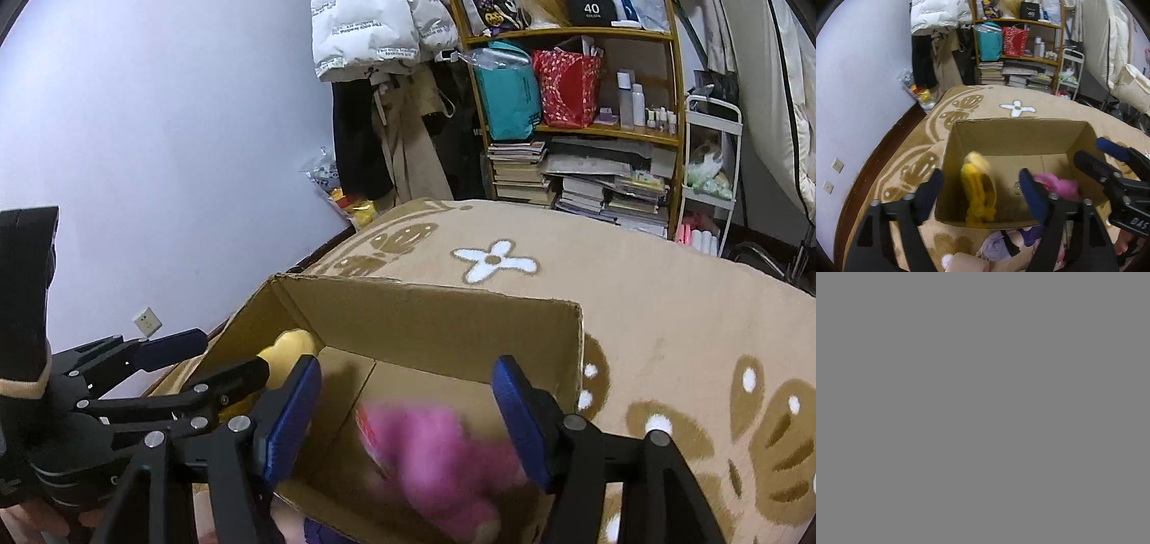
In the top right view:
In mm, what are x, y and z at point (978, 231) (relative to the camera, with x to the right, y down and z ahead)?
(-6, 165, 180)

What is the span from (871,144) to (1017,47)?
4.499 ft

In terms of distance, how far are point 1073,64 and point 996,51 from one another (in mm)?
762

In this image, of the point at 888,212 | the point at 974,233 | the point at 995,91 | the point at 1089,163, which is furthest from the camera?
the point at 995,91

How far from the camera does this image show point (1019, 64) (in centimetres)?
93.9

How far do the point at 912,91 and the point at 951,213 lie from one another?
1031mm

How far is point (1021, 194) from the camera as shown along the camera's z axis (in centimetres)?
21.5

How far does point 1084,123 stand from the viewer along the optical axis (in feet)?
0.578

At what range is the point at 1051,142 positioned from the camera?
0.730 feet

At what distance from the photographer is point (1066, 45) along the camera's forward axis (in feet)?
2.356

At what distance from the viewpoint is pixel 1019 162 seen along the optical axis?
0.840 ft

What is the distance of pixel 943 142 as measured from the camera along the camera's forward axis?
0.310m

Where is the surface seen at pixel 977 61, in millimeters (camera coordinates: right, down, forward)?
(-35, -618, 937)

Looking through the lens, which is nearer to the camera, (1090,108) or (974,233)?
(974,233)

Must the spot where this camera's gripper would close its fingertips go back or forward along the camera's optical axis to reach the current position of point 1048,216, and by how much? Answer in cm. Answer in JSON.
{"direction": "back", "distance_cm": 7.4}

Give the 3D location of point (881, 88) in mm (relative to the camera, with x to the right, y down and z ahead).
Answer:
(-765, -372, 723)

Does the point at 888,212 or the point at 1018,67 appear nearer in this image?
the point at 888,212

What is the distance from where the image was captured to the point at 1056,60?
792 mm

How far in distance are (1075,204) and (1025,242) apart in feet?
0.451

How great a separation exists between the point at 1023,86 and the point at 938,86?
2.403 feet

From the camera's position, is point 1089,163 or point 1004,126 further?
point 1004,126

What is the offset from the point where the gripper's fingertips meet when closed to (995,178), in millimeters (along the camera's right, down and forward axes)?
(27, 46, 109)

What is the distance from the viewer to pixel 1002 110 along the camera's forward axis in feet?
1.239

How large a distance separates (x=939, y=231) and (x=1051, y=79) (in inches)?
48.21

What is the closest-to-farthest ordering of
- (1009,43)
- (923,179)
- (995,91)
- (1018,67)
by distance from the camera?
(923,179), (995,91), (1009,43), (1018,67)

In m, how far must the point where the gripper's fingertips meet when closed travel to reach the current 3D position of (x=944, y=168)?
0.049

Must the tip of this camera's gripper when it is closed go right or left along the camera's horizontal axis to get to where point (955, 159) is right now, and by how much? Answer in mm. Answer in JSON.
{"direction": "left", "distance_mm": 39}
